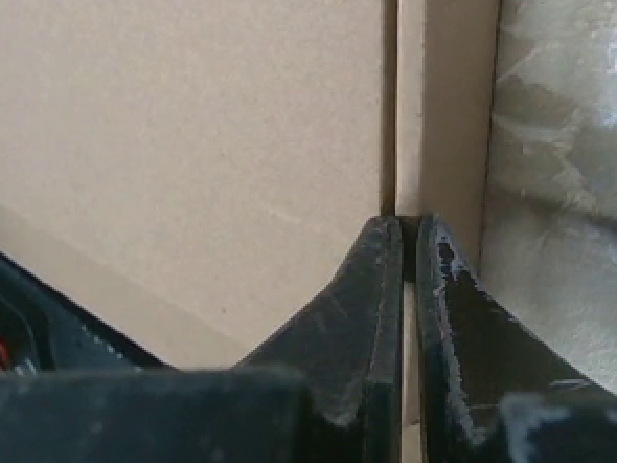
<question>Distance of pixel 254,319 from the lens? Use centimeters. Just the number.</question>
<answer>19.0</answer>
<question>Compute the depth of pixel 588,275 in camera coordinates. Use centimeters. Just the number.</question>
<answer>15.4</answer>
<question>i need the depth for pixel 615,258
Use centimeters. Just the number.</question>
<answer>14.7</answer>
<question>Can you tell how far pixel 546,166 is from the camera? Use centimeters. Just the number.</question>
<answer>15.3</answer>
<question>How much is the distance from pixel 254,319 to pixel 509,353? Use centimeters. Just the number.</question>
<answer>11.0</answer>
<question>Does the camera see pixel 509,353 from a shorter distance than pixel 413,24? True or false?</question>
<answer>True</answer>
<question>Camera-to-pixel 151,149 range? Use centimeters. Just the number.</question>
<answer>19.0</answer>
